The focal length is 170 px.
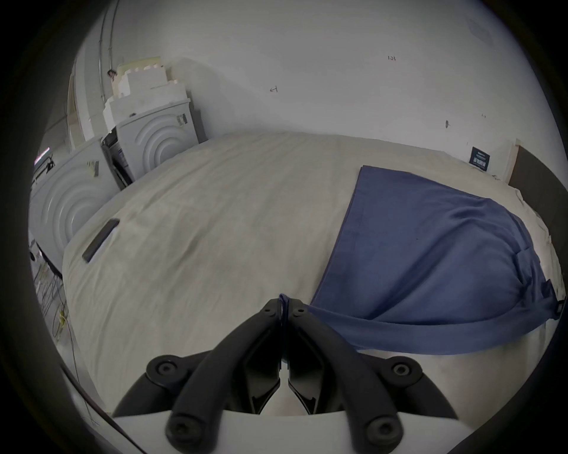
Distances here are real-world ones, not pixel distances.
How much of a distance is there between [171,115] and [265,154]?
0.833m

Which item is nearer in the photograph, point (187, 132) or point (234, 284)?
point (234, 284)

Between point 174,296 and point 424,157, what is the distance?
0.866 m

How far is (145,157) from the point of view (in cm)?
67.5

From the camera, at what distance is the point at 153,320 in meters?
0.149

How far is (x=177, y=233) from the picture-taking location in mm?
263

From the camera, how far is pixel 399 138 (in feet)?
2.248

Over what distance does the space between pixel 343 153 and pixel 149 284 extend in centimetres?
59.0

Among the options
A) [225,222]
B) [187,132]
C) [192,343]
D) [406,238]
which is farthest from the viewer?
[187,132]

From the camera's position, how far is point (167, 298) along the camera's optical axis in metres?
0.174

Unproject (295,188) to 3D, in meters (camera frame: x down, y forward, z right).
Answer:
(-0.079, 0.328, 0.022)

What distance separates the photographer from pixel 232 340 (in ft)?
0.203

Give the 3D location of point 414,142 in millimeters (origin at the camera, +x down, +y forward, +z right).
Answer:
(-464, 658, 707)

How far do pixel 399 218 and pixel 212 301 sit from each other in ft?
0.984

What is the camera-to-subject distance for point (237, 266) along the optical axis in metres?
0.206

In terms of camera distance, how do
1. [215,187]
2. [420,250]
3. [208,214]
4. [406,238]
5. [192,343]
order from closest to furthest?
[192,343], [420,250], [406,238], [208,214], [215,187]

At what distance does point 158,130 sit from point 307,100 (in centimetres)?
88.5

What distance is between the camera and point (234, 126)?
1.003m

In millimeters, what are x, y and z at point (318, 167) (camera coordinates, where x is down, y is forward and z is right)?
(-153, 400, 85)

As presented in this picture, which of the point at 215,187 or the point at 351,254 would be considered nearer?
the point at 351,254

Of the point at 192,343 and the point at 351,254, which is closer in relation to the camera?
the point at 192,343

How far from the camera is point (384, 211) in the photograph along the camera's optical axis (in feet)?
0.827

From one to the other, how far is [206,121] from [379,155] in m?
1.225
